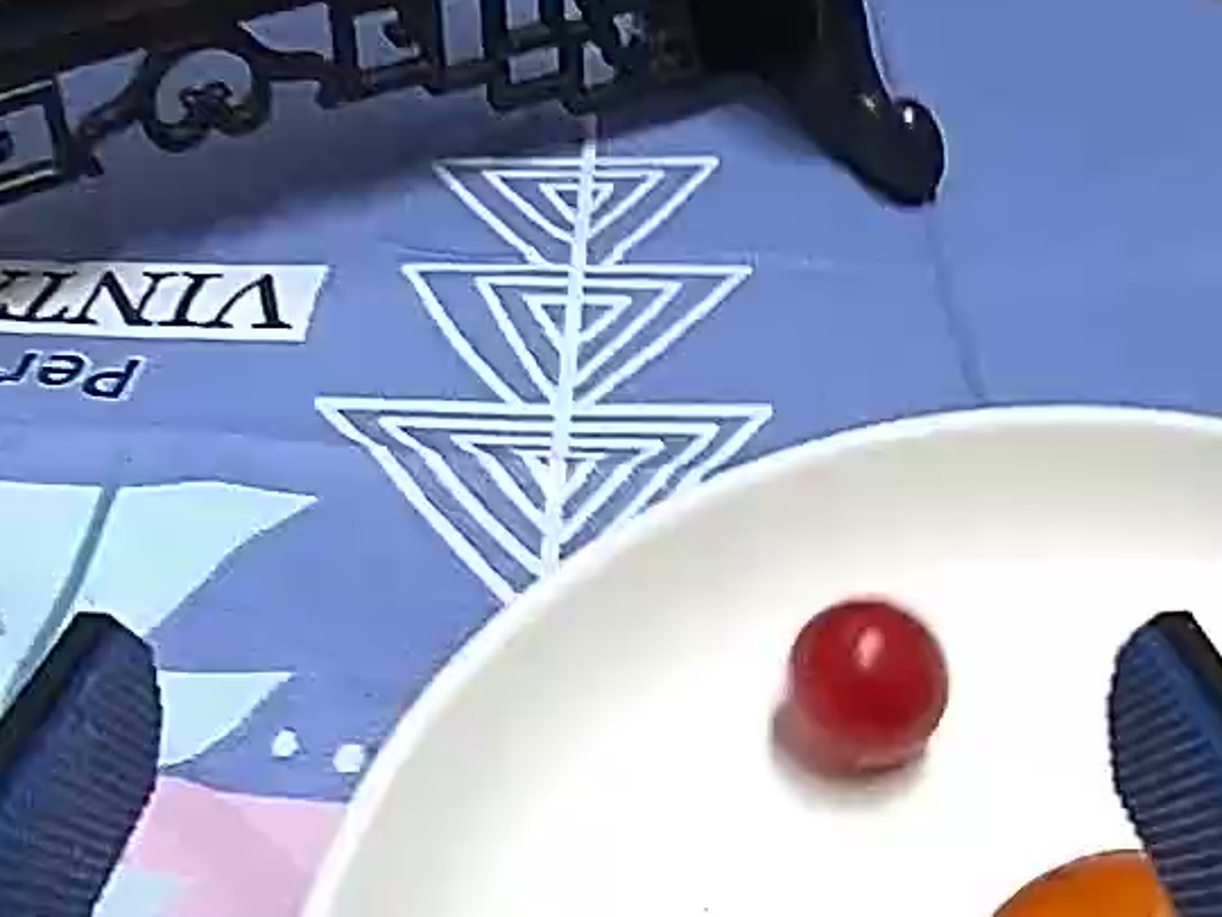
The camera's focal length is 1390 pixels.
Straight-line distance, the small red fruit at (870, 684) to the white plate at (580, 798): 51 millimeters.
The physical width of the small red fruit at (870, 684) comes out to 26 millimeters.
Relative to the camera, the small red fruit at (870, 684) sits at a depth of 217 millimeters.
